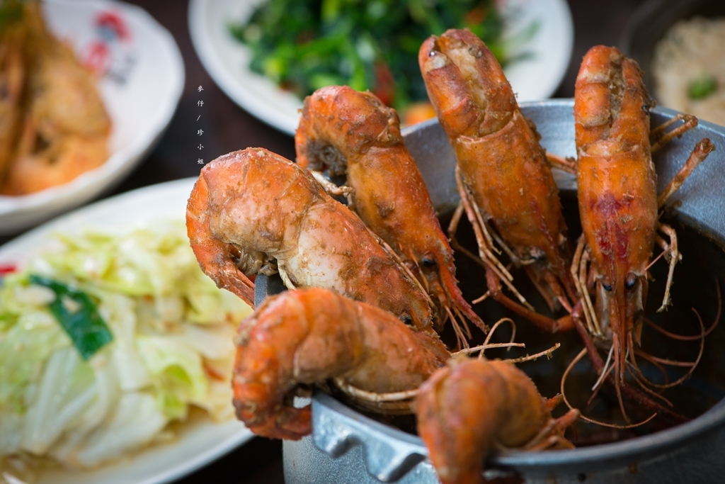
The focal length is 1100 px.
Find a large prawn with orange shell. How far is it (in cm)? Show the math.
Location: (620, 208)
Edges: (620, 52), (626, 417)
Size in the image = sqrt((626 - 620)^2 + (417 - 52)^2) = 365 px
Physical size: about 11.1 cm
Depth = focal length * physical size / size in the image = 1100 * 11.1 / 365 = 33.5 cm
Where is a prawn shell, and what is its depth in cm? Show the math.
Location: (291, 235)
Edges: (195, 187), (430, 307)
Size in the image = sqrt((430 - 195)^2 + (307 - 187)^2) = 264 px
Physical size: about 7.6 cm
Depth = focal length * physical size / size in the image = 1100 * 7.6 / 264 = 31.7 cm
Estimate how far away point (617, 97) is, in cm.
33.6
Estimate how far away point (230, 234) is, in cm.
32.3
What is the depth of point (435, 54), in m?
0.339
